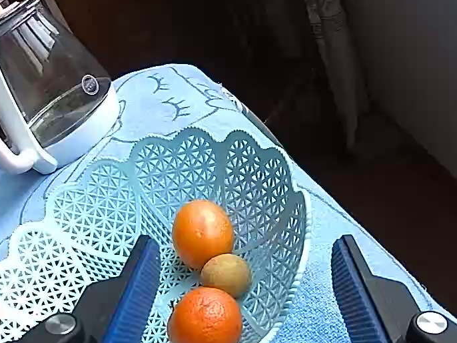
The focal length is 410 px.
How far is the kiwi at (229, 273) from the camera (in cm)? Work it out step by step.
Real size ≈ 2.7 cm
Endpoints: (205, 264), (251, 283)
Size in the image = sqrt((251 - 205)^2 + (283 - 264)^2) = 50 px
Distance from the camera = focal length * real size / size in the image = 410 * 2.7 / 50 = 22.1 cm
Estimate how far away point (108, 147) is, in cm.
43.8
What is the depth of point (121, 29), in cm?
193.1
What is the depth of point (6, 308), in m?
0.221
